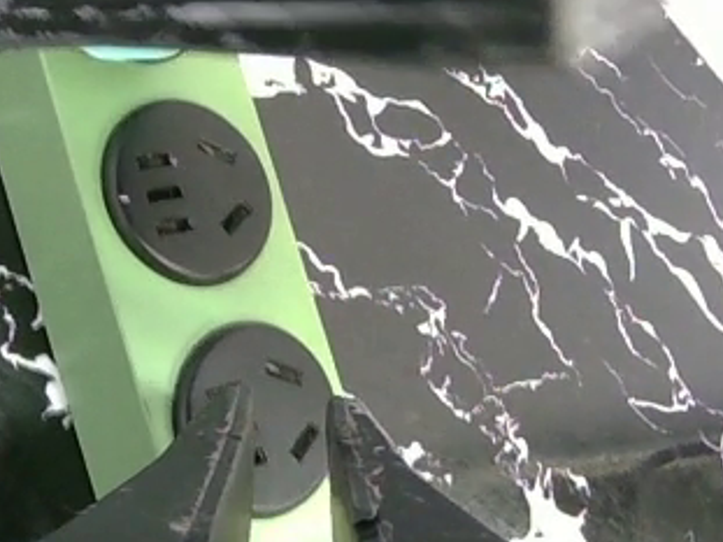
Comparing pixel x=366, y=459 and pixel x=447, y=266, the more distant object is pixel x=447, y=266.
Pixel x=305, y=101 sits 24.0 centimeters from the camera.
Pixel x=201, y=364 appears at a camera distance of 16.2 centimeters.
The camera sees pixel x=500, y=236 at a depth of 28.2 centimeters.
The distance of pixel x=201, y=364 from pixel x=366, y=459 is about 6.1 centimeters.
